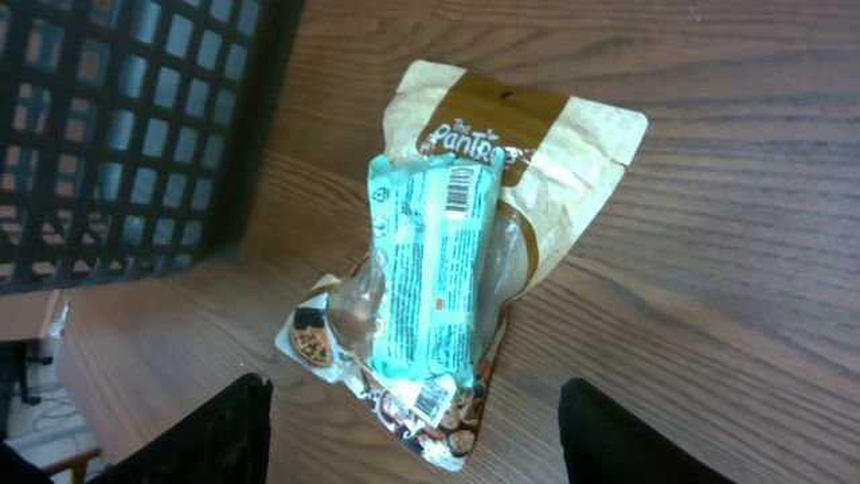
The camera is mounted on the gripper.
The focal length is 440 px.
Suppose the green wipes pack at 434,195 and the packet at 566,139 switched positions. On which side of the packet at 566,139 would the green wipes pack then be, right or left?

right

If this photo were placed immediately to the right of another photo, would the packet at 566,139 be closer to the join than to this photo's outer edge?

no

